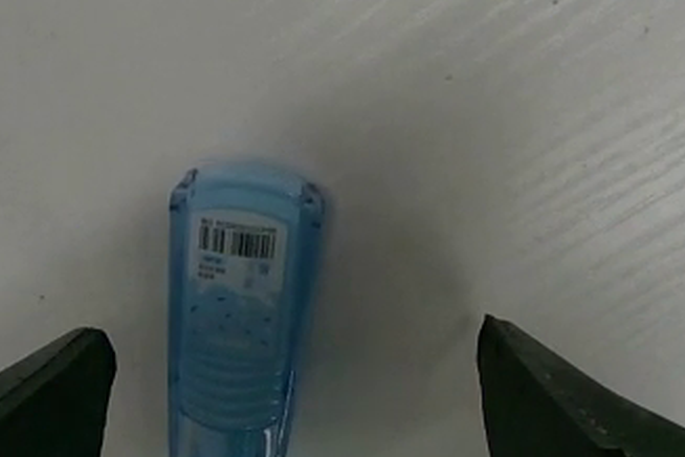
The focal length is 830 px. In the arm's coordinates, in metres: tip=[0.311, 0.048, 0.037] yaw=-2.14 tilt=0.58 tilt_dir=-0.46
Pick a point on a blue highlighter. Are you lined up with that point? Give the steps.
Blue highlighter: at (246, 219)
Going straight down, the gripper lands at: (293, 340)
Gap right in the image ≈ -0.007 m
Gap up in the image ≈ 0.023 m
Image right, in the arm's axes = (cos(yaw), sin(yaw)) = (cos(-2.14), sin(-2.14)) = (-0.539, -0.842)
Image up, in the arm's axes = (-sin(yaw), cos(yaw)) = (0.842, -0.539)
Move = gap right * image right + gap up * image up = -0.007 * (-0.539, -0.842) + 0.023 * (0.842, -0.539) = (0.023, -0.007) m
Target = tip + move = (0.311, 0.048) + (0.023, -0.007) = (0.334, 0.041) m
Length of the move = sqrt(0.023^2 + (-0.007)^2) = 0.024 m
Lined up (within 0.02 m)? 0.024 >= 0.02, so no
